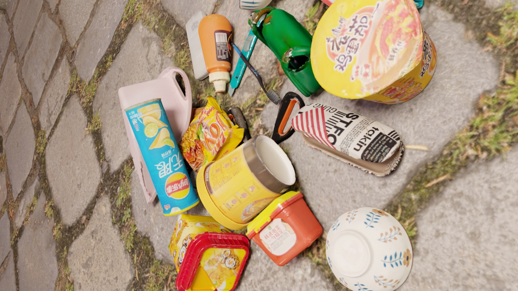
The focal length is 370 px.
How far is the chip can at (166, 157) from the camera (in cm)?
69.1
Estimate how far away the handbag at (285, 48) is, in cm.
56.2
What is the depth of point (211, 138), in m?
0.67
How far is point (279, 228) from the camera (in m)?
0.51
